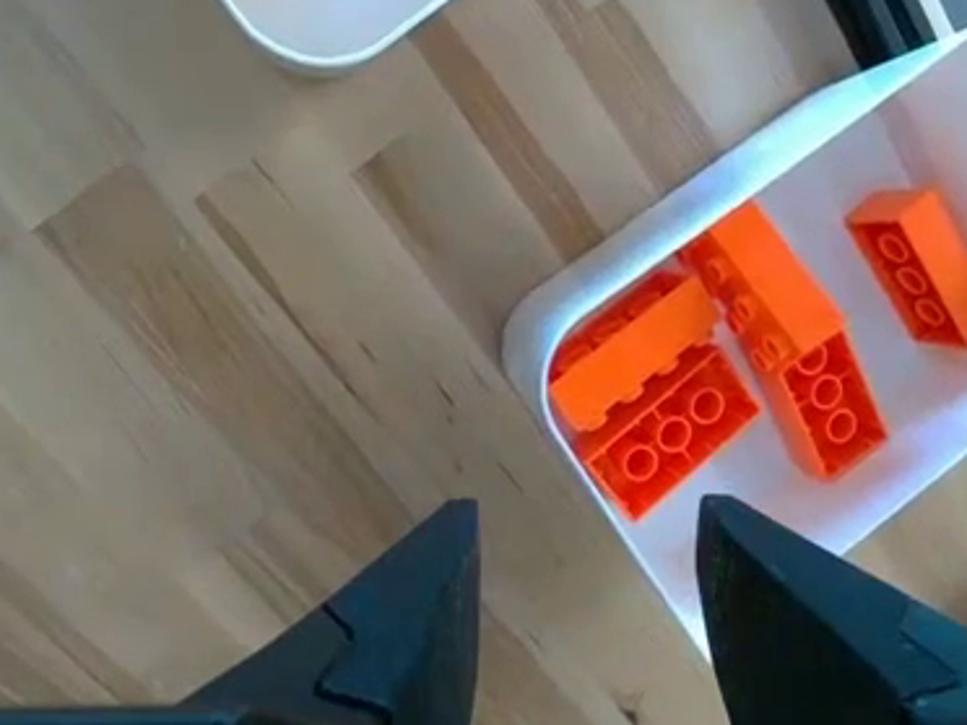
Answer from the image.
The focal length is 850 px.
Ignoring sideways offset, the red-orange block @ (903, 227) is ahead of the fingertips along the gripper's pointing direction by 8.4 inches.
The axial distance from the jaws to the red-orange studded plastic brick @ (643, 331) is 7.1 inches.
